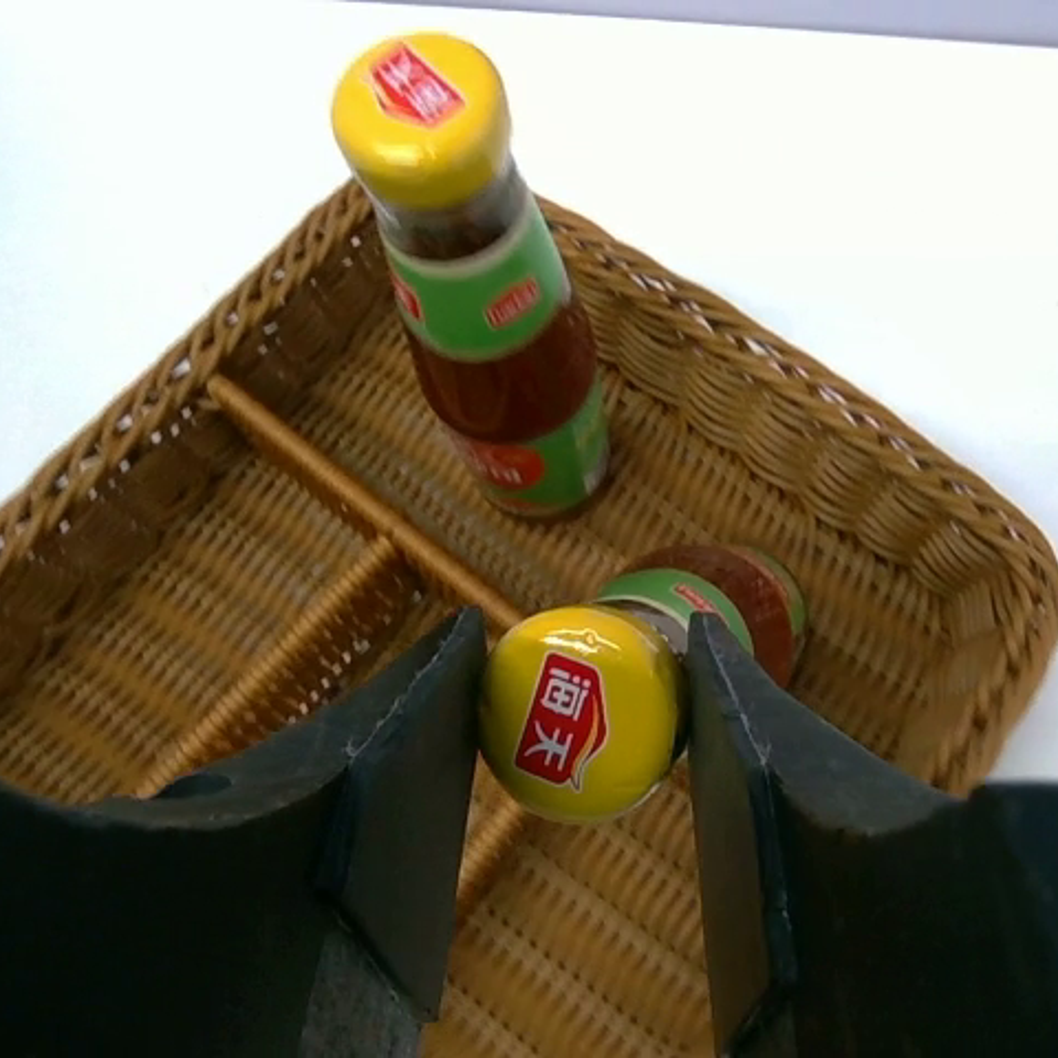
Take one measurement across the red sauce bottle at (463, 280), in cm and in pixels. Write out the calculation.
Actual size ≈ 3.9 cm
Edge pixels: (397, 303), (556, 250)
Size in the image = √((556 - 397)² + (303 - 250)²) = 168 px
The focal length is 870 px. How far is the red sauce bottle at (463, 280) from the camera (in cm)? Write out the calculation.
Distance from the camera = focal length × actual size / size in the image = 870 × 3.9 / 168 = 20.2 cm
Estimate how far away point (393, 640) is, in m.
0.313
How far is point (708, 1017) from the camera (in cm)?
27.5
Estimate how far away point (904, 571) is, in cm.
31.9
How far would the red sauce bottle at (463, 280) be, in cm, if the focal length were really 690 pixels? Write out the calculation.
Distance from the camera = focal length × actual size / size in the image = 690 × 3.9 / 168 = 16.0 cm
